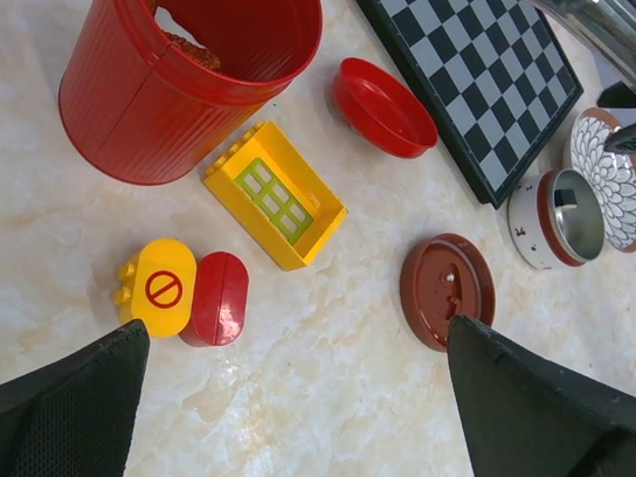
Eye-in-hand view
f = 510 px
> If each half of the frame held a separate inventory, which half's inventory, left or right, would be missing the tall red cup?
right
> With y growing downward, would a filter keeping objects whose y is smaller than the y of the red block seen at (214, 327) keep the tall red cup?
yes
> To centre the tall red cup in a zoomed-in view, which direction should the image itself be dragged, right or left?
right
